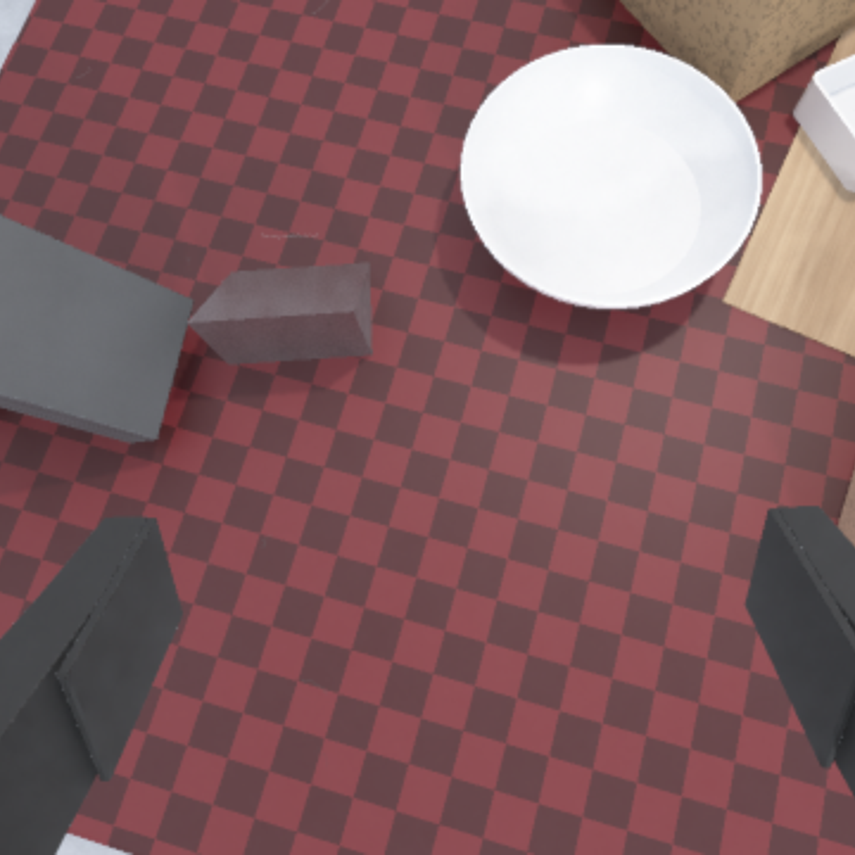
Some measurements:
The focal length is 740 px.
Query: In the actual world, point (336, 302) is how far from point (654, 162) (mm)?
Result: 153 millimeters
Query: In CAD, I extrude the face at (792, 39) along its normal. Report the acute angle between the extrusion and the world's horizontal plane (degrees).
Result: 0 degrees
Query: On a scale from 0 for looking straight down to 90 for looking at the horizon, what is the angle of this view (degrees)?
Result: 16 degrees
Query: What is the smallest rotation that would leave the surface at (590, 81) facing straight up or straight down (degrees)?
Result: 57 degrees
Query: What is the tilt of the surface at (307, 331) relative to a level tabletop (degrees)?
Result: 90 degrees
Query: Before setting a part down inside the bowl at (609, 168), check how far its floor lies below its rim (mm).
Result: 25 millimeters
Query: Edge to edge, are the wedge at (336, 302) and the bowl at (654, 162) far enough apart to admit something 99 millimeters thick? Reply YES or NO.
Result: NO
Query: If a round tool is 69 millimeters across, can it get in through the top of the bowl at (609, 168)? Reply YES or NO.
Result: YES
